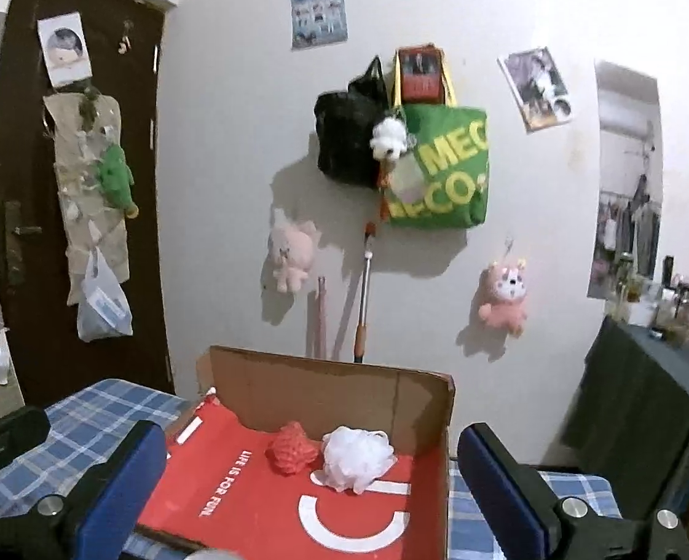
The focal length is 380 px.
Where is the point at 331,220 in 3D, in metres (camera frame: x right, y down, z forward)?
(-0.045, -0.215, 1.370)

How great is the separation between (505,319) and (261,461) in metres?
0.972

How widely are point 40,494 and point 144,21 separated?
1.762 meters

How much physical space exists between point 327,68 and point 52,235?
112.8cm

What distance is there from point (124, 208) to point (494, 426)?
169.0 centimetres

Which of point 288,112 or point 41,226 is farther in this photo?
point 288,112

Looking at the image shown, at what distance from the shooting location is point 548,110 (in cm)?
109.2

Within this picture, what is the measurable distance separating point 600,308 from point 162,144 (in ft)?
6.228

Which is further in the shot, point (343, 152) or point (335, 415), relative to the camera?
point (343, 152)

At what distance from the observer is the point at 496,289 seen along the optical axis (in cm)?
118.1

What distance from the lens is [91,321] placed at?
1089 mm

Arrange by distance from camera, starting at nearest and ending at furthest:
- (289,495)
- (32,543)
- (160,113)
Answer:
(32,543) < (289,495) < (160,113)

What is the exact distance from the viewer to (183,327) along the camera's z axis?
164.6 centimetres

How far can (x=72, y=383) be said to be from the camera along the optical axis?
1.085m

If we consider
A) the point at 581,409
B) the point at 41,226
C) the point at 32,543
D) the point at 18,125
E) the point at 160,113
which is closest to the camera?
the point at 32,543

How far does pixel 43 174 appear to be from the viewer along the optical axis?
917 mm

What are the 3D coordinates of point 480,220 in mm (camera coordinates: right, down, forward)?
(415, -185, 1101)

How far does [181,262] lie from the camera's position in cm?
157.0

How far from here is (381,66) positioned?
1.197 meters

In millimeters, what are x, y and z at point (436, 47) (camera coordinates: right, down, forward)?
(318, -775, 1061)

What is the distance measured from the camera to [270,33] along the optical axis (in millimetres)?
1256

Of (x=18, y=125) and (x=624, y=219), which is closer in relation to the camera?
(x=18, y=125)

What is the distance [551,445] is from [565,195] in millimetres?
999
